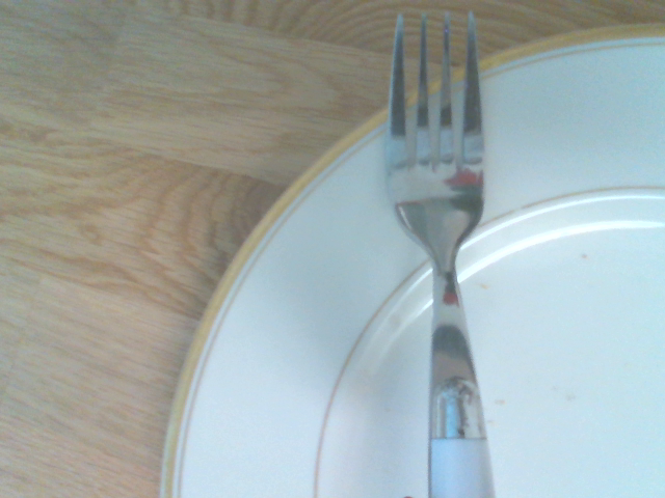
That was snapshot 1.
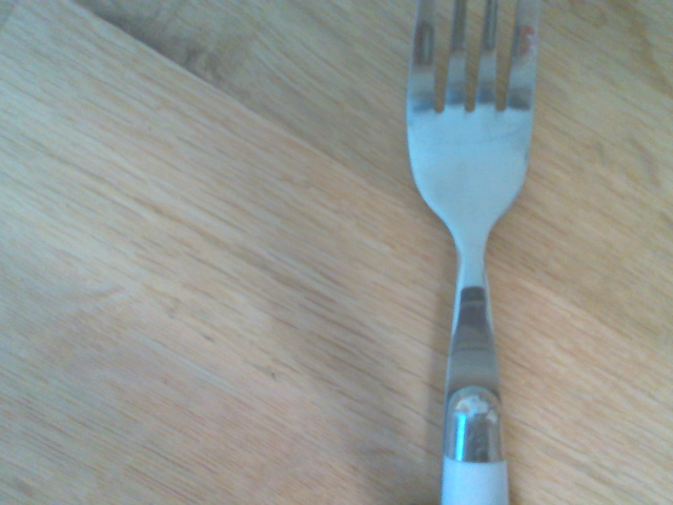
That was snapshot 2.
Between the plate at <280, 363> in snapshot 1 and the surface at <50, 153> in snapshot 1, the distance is 118 millimeters.
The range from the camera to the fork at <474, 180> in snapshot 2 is 137 millimeters.
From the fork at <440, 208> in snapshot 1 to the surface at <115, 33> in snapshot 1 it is 137 millimeters.
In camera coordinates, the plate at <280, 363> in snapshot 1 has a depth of 181 millimeters.
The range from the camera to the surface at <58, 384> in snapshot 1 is 216 millimeters.
